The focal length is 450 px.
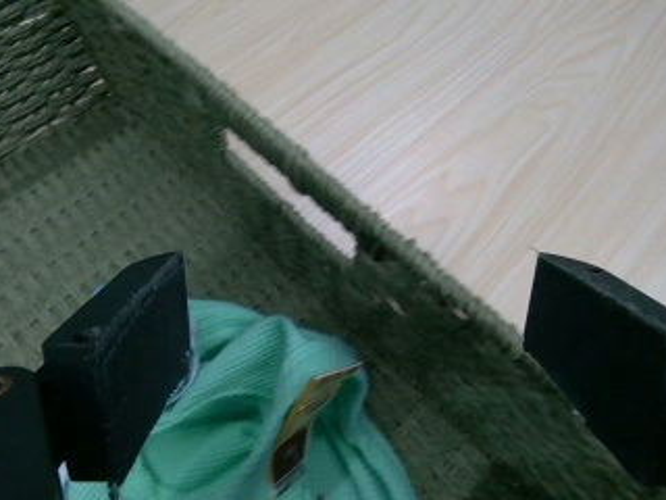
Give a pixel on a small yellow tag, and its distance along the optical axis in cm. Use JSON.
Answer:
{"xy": [311, 415], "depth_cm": 18.2}

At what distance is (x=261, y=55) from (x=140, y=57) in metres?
0.156

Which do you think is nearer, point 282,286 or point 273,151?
point 273,151

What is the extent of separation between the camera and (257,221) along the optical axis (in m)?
0.241

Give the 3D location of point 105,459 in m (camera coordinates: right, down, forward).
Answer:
(-0.034, 0.031, 0.066)

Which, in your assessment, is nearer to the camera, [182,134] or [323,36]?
[182,134]

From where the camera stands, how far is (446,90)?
333 mm

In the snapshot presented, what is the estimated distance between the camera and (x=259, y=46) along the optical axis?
34.4cm

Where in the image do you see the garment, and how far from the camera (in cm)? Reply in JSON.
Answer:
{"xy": [232, 415], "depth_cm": 20.5}

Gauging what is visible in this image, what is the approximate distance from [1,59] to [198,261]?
158 millimetres

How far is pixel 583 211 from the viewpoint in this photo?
292 millimetres

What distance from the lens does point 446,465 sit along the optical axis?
220 millimetres

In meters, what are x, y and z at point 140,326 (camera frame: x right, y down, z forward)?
(-0.032, 0.013, 0.075)

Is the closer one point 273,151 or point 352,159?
point 273,151

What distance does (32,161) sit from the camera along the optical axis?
28.4 centimetres

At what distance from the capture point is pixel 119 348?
68 mm

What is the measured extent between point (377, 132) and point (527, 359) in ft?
0.712

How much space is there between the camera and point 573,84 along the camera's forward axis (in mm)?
343

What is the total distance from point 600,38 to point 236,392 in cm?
38.7
